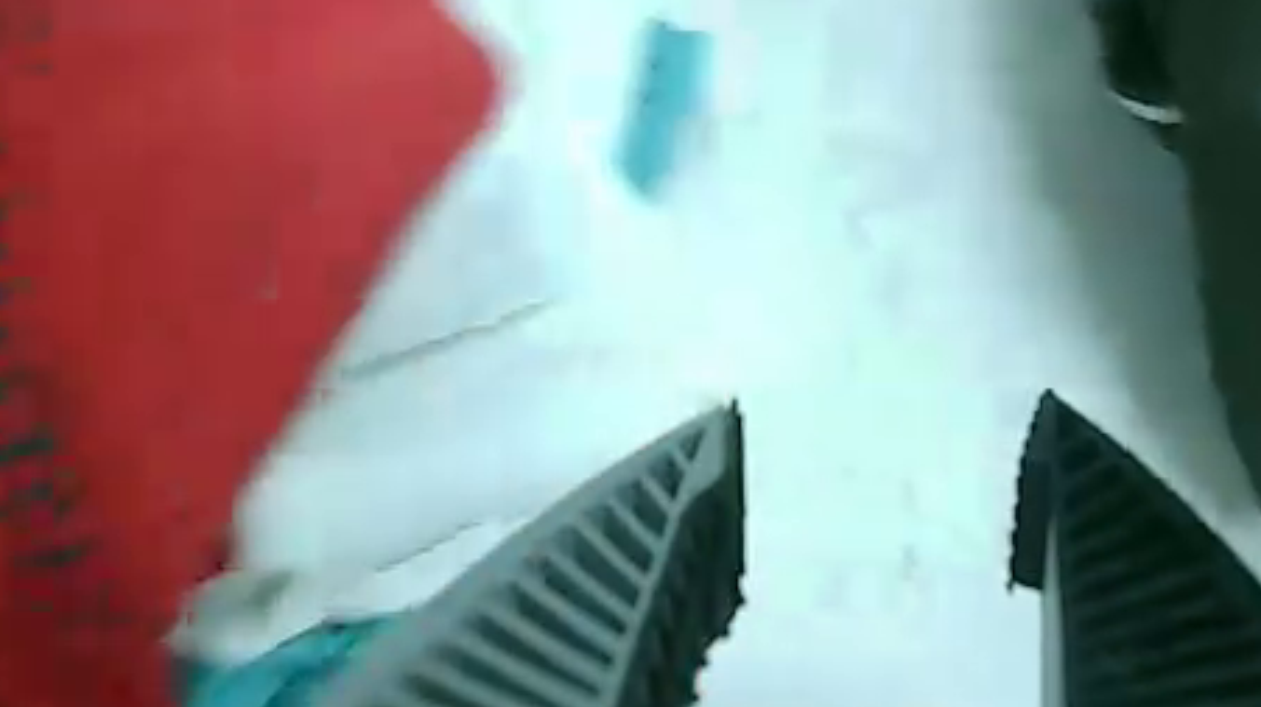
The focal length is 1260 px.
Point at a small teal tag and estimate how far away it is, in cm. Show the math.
Position in the image: (661, 99)
Edges: (646, 196), (681, 29)
Size in pixels = √((681 − 646)² + (196 − 29)²) = 171 px
True size ≈ 3.4 cm
Depth = focal length × true size ÷ size in pixels = 1260 × 3.4 ÷ 171 = 25.1 cm
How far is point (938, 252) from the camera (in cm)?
24.8
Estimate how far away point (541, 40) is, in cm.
24.0
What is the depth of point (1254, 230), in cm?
20.1
